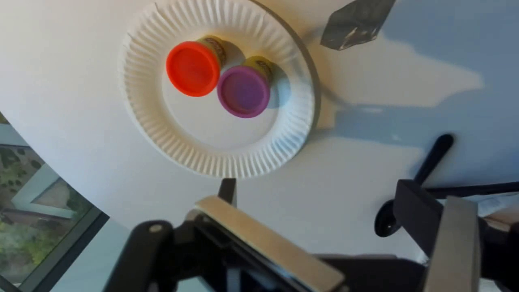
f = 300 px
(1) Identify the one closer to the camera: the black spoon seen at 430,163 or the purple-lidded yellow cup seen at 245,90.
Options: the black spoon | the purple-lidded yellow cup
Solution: the purple-lidded yellow cup
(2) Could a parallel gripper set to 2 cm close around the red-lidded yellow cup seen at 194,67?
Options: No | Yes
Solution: No
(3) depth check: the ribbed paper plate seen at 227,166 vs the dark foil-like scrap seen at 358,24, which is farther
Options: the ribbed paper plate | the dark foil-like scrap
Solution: the ribbed paper plate
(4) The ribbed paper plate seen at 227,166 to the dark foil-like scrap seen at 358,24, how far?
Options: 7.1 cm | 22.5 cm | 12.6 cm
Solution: 22.5 cm
